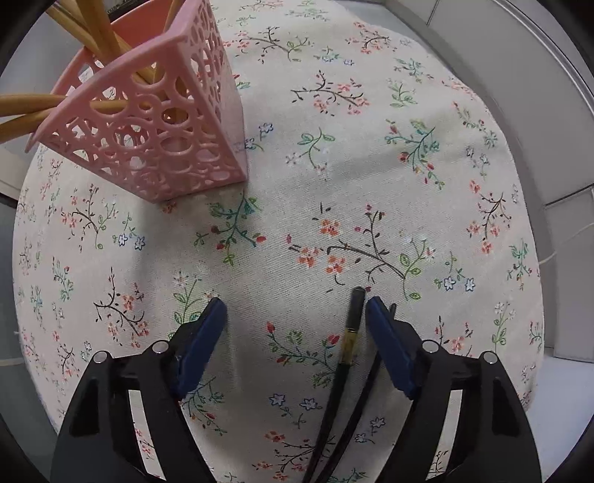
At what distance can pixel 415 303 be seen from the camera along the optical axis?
0.380ft

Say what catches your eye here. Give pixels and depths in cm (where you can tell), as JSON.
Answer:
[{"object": "gold band", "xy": [346, 344]}, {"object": "pink lattice holder", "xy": [156, 126], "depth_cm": 6.2}, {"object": "floral tablecloth", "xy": [333, 149], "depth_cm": 12.9}]

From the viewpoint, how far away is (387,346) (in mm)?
85

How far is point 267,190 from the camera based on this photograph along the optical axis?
0.414ft

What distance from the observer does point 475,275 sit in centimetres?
11.7

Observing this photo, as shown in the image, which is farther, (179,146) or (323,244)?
(323,244)

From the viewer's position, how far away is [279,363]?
111 mm

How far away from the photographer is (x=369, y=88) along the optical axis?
0.141 m

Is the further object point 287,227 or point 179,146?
point 287,227

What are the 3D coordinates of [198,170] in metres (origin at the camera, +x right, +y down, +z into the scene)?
(-0.050, -0.037, 0.105)

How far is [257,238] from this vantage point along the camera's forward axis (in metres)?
0.122

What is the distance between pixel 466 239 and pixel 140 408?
0.847 ft

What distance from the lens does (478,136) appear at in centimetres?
12.9

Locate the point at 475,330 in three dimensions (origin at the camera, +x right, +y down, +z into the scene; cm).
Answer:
(12.1, 5.9, 11.2)

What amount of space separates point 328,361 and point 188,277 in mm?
91

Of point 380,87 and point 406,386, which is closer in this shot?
point 406,386

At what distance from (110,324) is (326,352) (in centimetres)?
14.8

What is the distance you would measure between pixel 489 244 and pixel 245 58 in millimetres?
241
